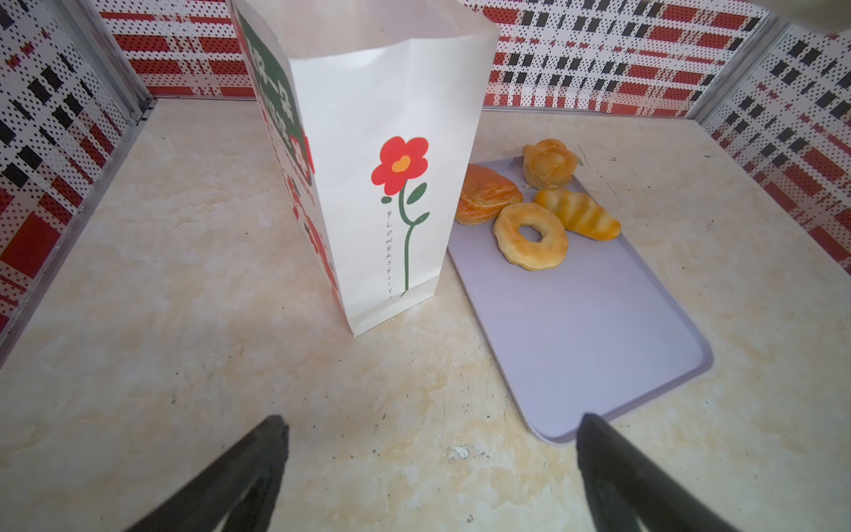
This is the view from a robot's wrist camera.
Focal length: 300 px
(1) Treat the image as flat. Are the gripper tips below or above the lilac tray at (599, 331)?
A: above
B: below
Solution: B
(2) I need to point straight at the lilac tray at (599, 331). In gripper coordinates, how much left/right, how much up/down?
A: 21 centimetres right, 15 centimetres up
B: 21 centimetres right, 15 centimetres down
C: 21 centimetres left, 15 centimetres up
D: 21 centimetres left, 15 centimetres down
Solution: B
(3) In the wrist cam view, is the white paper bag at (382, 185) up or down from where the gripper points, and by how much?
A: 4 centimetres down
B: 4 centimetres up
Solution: B
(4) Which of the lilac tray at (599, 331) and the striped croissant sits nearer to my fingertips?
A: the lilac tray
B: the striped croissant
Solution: A
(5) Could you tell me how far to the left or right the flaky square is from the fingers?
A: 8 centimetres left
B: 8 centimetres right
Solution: B
